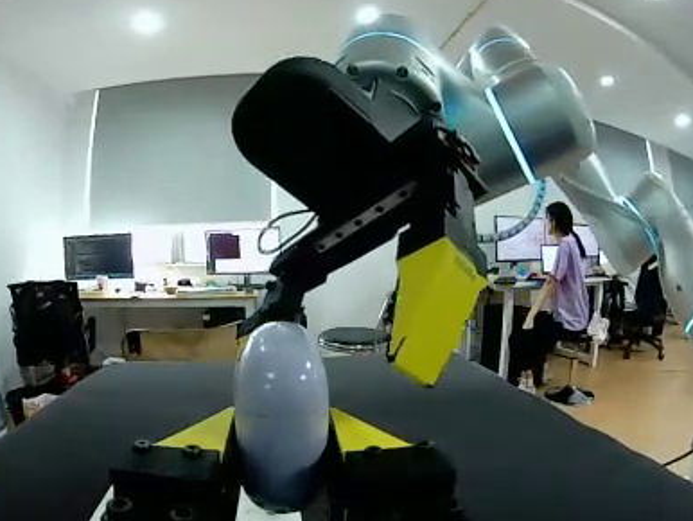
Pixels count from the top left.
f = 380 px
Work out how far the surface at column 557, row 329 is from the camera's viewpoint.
Approximately 200.3 cm

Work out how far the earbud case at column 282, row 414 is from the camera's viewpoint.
Approximately 8.7 cm

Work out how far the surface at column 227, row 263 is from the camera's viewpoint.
Approximately 260.2 cm

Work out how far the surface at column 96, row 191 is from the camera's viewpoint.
Approximately 255.6 cm

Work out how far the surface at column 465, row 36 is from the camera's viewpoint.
Approximately 232.8 cm

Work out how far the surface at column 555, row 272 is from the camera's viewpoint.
Approximately 191.2 cm

